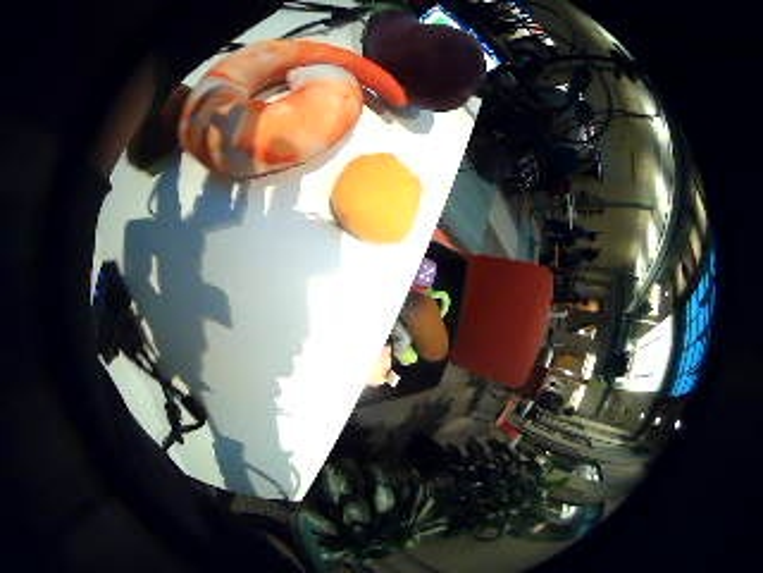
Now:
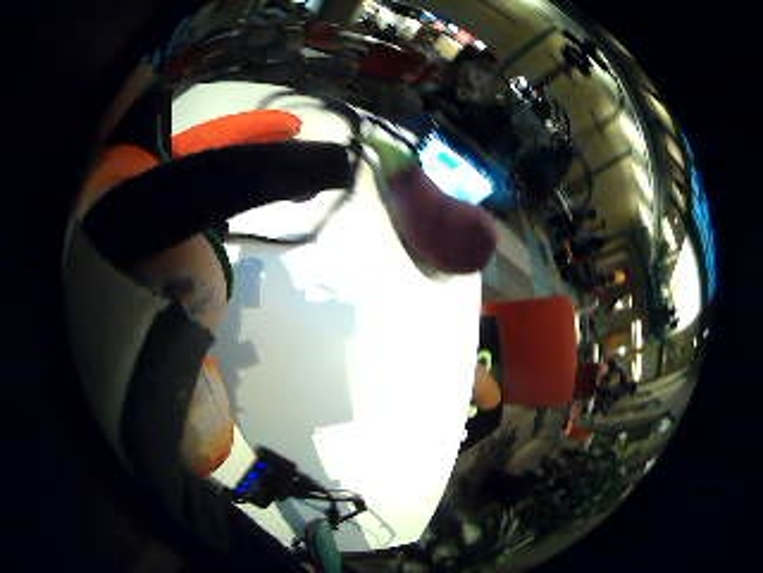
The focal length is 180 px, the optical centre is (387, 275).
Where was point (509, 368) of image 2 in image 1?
[464, 325]
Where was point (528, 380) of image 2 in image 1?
[481, 345]
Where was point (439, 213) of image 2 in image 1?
[412, 32]
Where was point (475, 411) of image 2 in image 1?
[415, 358]
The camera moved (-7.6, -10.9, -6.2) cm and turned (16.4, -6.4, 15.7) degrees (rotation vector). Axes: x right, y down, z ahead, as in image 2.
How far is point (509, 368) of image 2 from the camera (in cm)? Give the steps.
Match in image 1: (464, 325)
Lens distortion: too large to triangulate
Depth: about 51.6 cm
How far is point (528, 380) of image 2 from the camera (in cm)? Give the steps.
Match in image 1: (481, 345)
Lens distortion: too large to triangulate
Depth: about 44.1 cm
